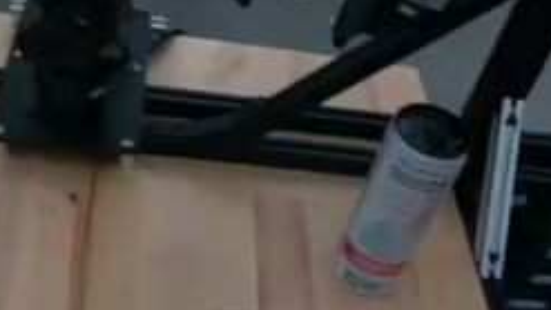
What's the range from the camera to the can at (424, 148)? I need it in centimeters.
Approximately 47.8 centimeters.
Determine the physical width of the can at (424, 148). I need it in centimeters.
About 5.4 centimeters.
